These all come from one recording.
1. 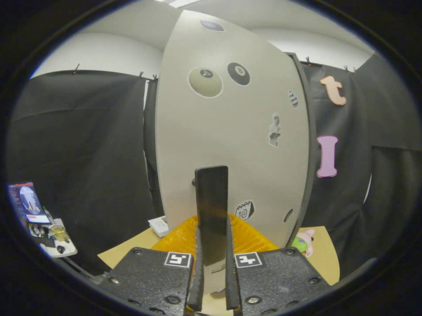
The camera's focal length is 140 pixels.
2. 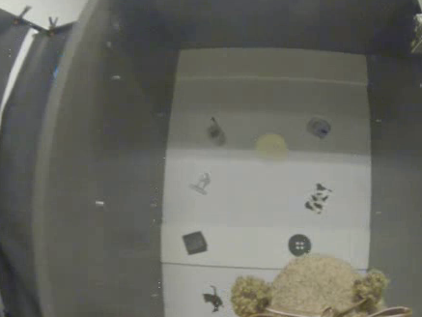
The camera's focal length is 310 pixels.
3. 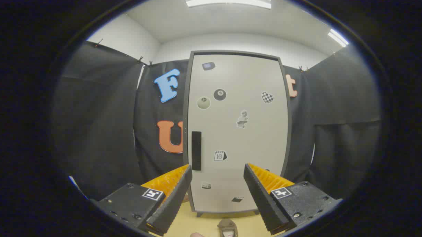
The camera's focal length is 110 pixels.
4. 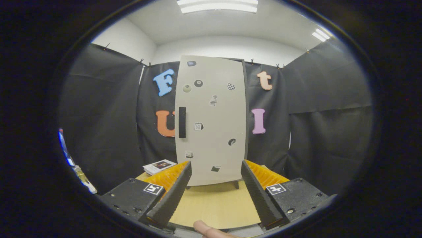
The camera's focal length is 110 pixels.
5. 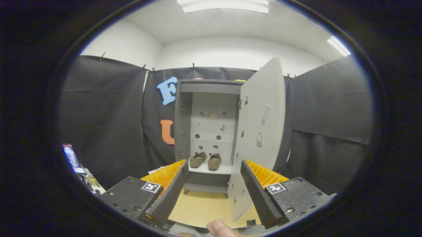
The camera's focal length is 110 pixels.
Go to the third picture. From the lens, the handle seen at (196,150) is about 345 millimetres away.
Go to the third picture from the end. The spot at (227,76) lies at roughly 342 millimetres from the camera.
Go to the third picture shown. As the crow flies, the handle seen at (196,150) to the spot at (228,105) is 192 millimetres.
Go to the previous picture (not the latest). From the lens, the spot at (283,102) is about 1030 millimetres away.
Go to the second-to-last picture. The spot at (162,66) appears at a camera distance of 1050 millimetres.
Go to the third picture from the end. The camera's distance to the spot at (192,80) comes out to 357 millimetres.
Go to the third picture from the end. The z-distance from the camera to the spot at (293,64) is 961 millimetres.
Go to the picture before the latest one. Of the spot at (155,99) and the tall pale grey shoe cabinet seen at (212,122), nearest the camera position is the tall pale grey shoe cabinet seen at (212,122).
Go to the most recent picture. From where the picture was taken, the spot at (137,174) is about 851 millimetres away.
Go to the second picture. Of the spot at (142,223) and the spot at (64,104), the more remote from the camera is the spot at (142,223).
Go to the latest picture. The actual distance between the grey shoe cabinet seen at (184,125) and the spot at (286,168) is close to 1269 millimetres.
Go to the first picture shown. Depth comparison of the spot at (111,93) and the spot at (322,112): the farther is the spot at (111,93).
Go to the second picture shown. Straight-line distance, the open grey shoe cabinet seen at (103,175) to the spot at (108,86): 118 millimetres.
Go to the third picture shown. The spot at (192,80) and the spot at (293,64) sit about 1471 millimetres from each other.
